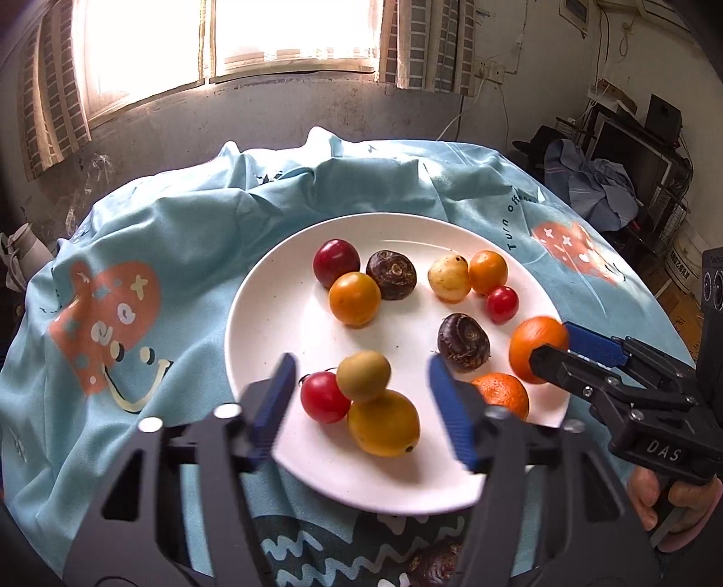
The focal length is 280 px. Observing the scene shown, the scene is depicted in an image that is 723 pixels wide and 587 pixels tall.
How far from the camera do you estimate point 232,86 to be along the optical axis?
635 mm

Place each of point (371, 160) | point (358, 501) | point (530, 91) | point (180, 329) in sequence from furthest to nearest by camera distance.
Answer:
point (530, 91) > point (371, 160) > point (180, 329) > point (358, 501)

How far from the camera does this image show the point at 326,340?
20.1 centimetres

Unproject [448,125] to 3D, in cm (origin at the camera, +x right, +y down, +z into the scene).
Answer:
(34.1, -62.9, 91.8)

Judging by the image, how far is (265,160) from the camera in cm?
39.3

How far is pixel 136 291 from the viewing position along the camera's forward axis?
186mm

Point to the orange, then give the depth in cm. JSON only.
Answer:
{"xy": [525, 342], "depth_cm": 14.6}

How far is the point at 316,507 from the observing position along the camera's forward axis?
120 mm

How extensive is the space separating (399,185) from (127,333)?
317mm

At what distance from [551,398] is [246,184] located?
0.41 m

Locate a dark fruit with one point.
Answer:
(434, 565)

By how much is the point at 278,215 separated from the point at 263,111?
0.73 metres

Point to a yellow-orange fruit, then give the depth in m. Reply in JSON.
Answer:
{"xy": [384, 429], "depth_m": 0.126}

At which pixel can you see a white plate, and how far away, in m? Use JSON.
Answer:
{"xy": [288, 316], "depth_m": 0.209}

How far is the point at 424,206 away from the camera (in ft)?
1.02

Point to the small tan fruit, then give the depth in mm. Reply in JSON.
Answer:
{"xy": [363, 376], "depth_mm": 110}

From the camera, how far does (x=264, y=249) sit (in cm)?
26.3

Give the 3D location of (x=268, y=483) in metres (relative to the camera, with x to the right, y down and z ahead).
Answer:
(-0.053, 0.112, 0.122)

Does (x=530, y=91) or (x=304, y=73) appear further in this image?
(x=530, y=91)

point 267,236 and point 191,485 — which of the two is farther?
point 267,236

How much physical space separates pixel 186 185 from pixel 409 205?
346 mm

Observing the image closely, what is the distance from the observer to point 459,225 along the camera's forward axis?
30.7 cm
